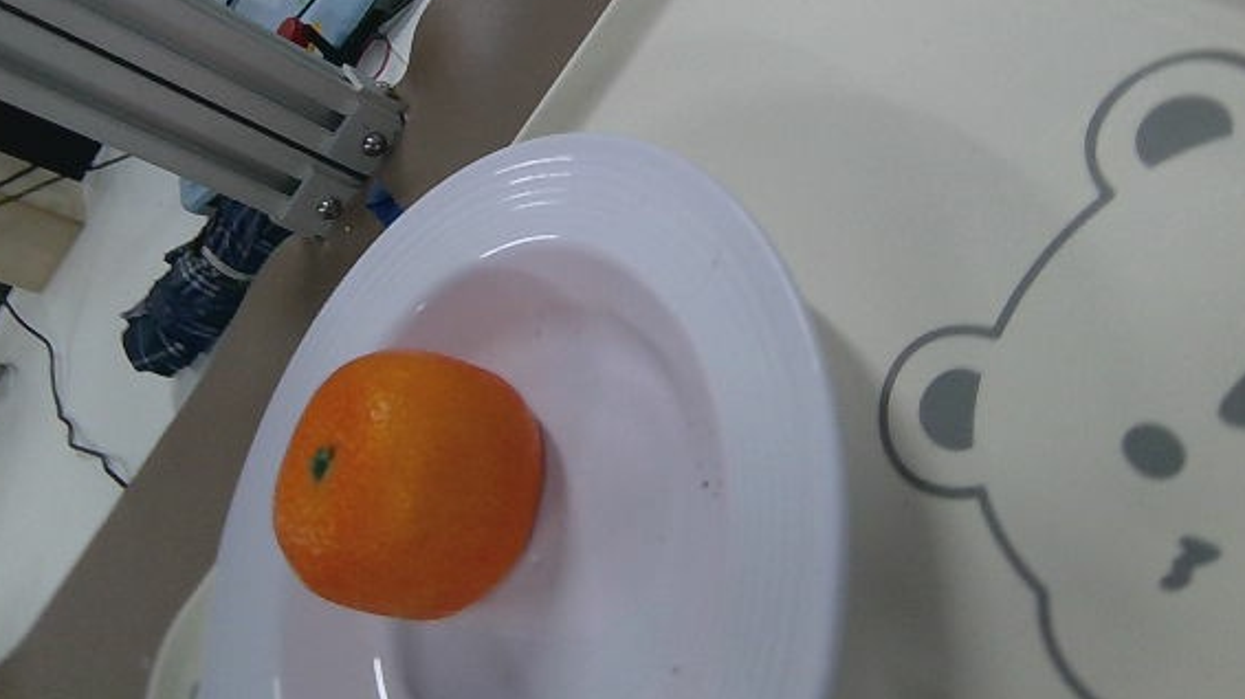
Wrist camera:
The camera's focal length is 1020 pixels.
Let me know the depth of the orange. Measure in inches. Reply in plain English.
Answer: That's 9.7 inches.
How wide is the orange, so I know how far to open the claw (inches)? Reply in plain English.
Answer: Best guess: 2.6 inches.
